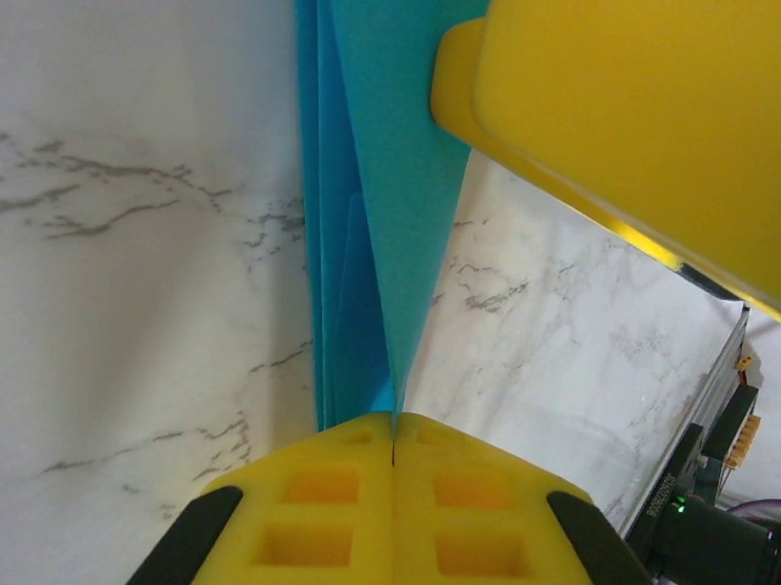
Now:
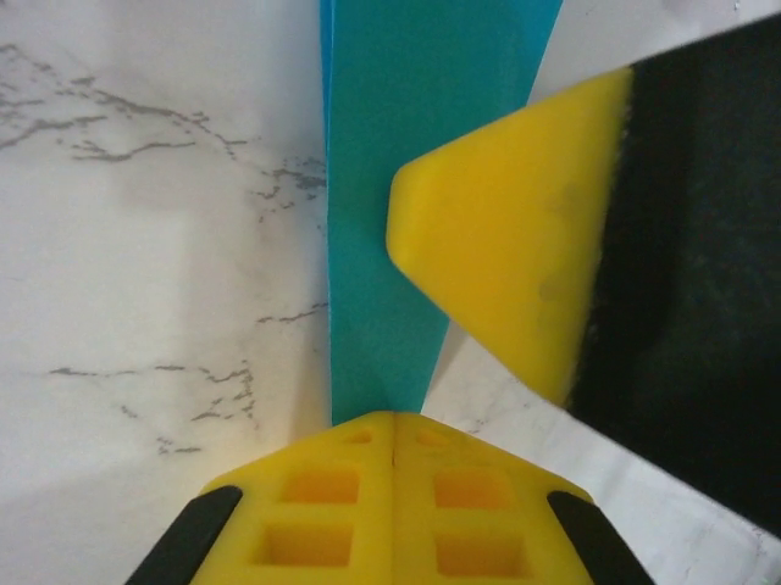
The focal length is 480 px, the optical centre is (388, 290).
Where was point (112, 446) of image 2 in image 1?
[116, 526]
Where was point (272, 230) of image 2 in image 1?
[260, 279]
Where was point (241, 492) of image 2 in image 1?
on the gripper
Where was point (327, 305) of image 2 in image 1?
[313, 340]
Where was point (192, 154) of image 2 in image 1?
[175, 212]
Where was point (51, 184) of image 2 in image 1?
[23, 272]
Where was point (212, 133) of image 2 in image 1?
[196, 186]
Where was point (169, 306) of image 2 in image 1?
[162, 376]
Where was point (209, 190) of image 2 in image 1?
[195, 249]
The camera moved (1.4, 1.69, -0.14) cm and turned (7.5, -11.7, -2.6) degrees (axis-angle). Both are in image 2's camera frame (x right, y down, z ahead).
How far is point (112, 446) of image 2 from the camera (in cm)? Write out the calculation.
In image 1: (116, 526)
Lens distortion: small
Without the rotation = (116, 526) rotated by (-7.5, 11.7, 2.6) degrees = (208, 572)
Disparity in y = 572 - 446 = 126 px
Pixels from centre = 572 - 290 = 282 px
Depth = (focal length * move down - pixels from centre * move ahead) / disparity = (480 * 1.69 - 282 * (-0.14)) / 126 = (811.2 - (-39.48)) / 126 = 850.68 / 126 = 6.8 cm
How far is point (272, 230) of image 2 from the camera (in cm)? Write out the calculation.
In image 1: (260, 279)
Lens distortion: small
Without the rotation = (260, 279) rotated by (-7.5, 11.7, 2.6) degrees = (360, 338)
Disparity in y = 338 - 230 = 108 px
Pixels from centre = 338 - 290 = 48 px
Depth = (focal length * move down - pixels from centre * move ahead) / disparity = (480 * 1.69 - 48 * (-0.14)) / 108 = (811.2 - (-6.72)) / 108 = 817.92 / 108 = 7.6 cm
